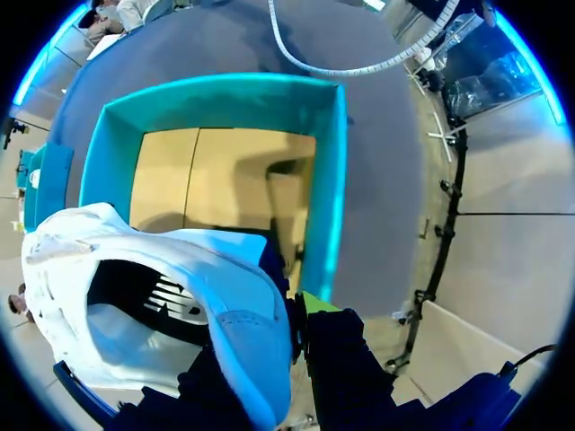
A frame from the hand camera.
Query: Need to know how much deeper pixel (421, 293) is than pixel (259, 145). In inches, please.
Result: I'd say 31.3 inches.
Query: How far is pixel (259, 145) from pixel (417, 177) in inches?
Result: I get 12.6 inches.
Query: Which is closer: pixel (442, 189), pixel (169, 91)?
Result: That's pixel (169, 91).
